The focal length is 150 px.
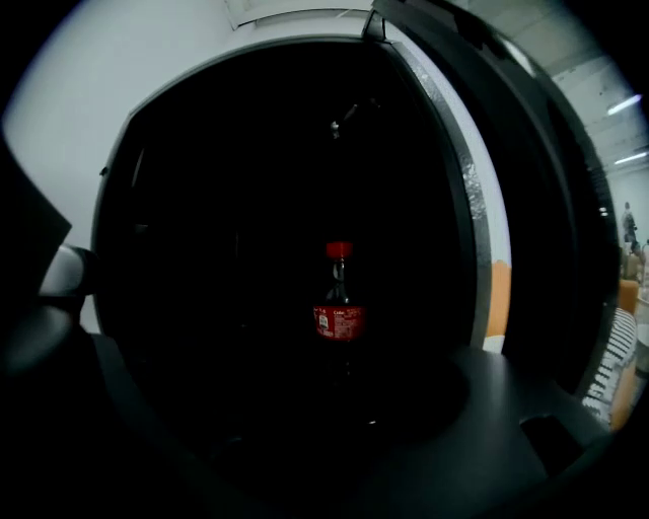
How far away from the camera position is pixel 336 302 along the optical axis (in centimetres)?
14.9

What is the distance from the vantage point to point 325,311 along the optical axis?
0.140 meters

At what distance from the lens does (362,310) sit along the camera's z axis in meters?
0.137

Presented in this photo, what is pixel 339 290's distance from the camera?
15.3 cm

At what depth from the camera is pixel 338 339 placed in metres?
0.134
